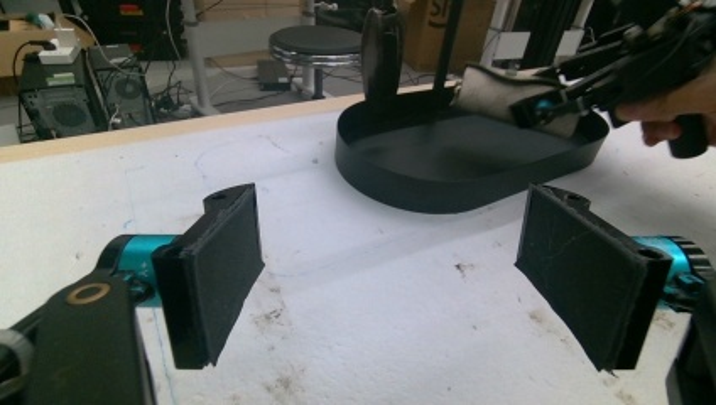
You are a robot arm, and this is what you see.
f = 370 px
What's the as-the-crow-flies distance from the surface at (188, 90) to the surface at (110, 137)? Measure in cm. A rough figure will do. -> Approx. 174 cm
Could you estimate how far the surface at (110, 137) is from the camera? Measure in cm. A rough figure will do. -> Approx. 33 cm
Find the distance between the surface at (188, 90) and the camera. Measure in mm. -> Approx. 1868 mm
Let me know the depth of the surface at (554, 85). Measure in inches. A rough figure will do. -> Approx. 12 in
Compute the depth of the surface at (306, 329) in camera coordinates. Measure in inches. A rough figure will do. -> Approx. 8 in
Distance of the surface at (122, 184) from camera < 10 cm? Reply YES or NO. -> NO
